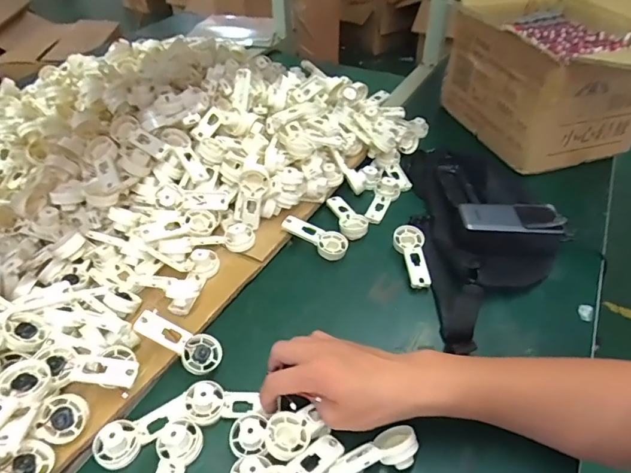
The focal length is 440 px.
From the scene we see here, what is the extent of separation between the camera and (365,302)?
55.0 cm

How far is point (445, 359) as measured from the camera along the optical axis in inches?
16.02

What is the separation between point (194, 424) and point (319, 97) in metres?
0.55

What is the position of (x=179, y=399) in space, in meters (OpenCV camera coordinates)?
(-0.136, 0.163, 0.441)

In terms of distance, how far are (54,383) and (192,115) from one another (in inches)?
13.98

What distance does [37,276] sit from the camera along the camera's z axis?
0.53 m

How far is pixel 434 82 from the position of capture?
3.036ft

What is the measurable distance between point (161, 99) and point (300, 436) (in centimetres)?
48.7

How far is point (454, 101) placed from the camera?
35.27 inches

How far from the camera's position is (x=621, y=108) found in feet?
2.42

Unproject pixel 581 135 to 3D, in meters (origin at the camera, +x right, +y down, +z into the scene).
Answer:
(0.447, -0.170, 0.746)

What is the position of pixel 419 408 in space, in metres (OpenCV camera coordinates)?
(0.090, 0.148, 0.381)

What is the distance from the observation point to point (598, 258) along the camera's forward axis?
61.3 centimetres

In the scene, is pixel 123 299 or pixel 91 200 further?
pixel 91 200

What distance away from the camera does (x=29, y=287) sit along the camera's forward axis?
0.52 m

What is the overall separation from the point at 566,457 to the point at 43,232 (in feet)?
2.08

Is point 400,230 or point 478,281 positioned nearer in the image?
point 478,281

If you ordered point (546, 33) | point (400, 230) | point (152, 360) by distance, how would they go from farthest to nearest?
point (546, 33), point (400, 230), point (152, 360)

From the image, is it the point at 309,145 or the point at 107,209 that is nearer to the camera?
the point at 107,209

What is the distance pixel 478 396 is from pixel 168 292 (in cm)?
33.4

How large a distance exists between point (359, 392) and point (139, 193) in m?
0.40

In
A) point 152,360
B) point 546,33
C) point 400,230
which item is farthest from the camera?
point 546,33

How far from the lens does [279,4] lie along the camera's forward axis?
1.16 m
